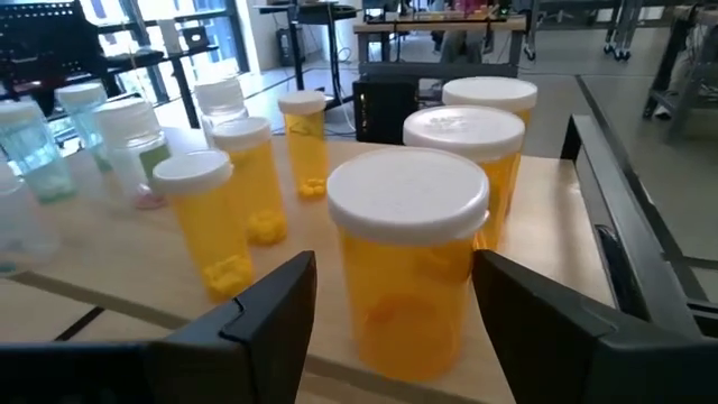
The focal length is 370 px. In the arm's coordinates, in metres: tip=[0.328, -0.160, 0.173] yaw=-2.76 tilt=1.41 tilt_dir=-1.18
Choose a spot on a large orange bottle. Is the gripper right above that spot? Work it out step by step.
Large orange bottle: pixel (406, 260)
Going straight down, the gripper lands at: (400, 264)
Offset right in the picture ≈ 0.001 m
Offset up in the picture ≈ -0.012 m
Picture right, in the arm's axes = (cos(yaw), sin(yaw)) = (cos(-2.76), sin(-2.76)) = (-0.928, -0.372)
Picture up, in the arm's axes = (-sin(yaw), cos(yaw)) = (0.372, -0.928)
Move = offset right · picture right + offset up · picture up = 0.001 · (-0.928, -0.372) + (-0.012) · (0.372, -0.928) = (-0.005, 0.011) m
Target = tip + move = (0.328, -0.160) + (-0.005, 0.011) = (0.323, -0.149) m
Distance to move = √((-0.005)² + 0.011²) = 0.012 m
Lined up (within 0.02 m)? 0.012 < 0.02, so yes
